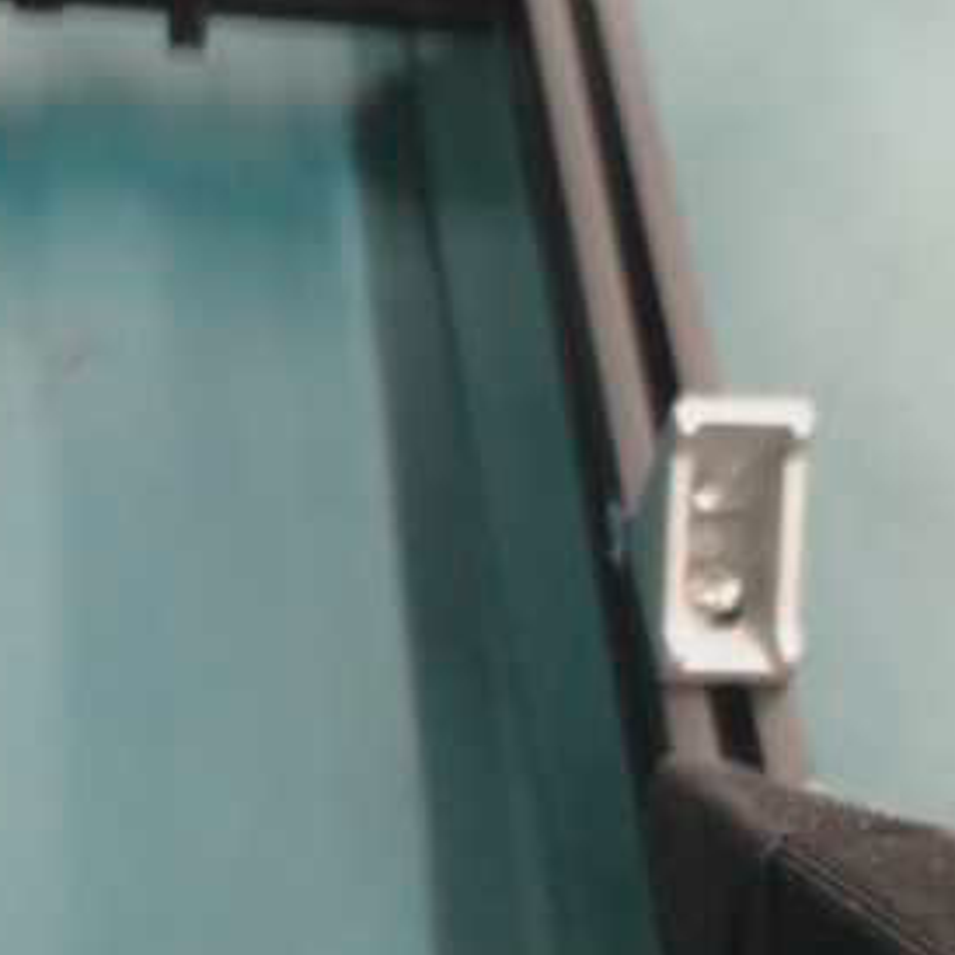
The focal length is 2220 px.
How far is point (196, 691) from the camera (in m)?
0.339
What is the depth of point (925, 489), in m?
0.384
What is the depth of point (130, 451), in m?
0.370
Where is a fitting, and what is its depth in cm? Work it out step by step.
Pixel: (726, 535)
Endpoints: (727, 683), (741, 394)
Span in pixels = √((741 − 727)² + (683 − 394)²) = 289 px
Physical span ≈ 3.9 cm
Depth = focal length × physical span / span in pixels = 2220 × 3.9 / 289 = 30.0 cm
